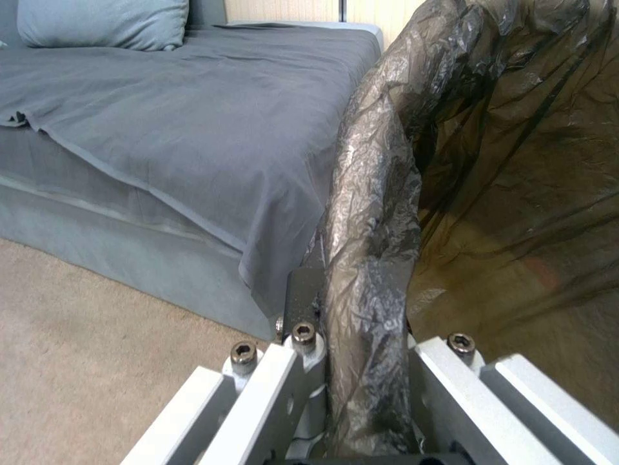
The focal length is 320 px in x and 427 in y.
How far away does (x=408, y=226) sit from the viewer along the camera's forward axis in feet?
0.394

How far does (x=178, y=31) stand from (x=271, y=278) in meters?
0.716

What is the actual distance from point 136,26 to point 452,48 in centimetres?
96.7

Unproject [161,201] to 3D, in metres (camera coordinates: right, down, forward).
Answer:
(-0.212, -0.039, 0.458)

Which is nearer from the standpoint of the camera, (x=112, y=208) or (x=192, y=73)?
(x=112, y=208)

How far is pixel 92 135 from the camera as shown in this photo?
0.474m

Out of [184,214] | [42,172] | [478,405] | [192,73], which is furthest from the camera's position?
[192,73]

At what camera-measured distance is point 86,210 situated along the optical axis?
609mm

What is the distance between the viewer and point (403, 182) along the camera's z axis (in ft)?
0.403

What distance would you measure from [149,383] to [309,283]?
0.528 meters

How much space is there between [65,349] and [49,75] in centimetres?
44.9

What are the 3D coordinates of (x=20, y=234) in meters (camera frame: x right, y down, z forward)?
(-0.721, -0.007, 0.789)

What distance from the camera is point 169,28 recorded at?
86.8cm

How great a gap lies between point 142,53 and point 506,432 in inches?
38.23

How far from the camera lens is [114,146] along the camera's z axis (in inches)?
18.03

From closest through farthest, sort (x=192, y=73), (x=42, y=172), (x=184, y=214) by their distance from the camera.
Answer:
1. (x=184, y=214)
2. (x=42, y=172)
3. (x=192, y=73)

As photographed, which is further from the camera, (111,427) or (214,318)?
(214,318)

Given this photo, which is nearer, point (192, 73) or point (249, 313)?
point (249, 313)

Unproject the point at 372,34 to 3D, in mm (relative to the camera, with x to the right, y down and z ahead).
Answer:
(177, -419, 868)

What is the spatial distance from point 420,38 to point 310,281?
0.088 m

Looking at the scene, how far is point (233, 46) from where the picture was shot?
0.833 meters

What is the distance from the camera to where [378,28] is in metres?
0.941

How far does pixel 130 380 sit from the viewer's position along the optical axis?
21.54 inches
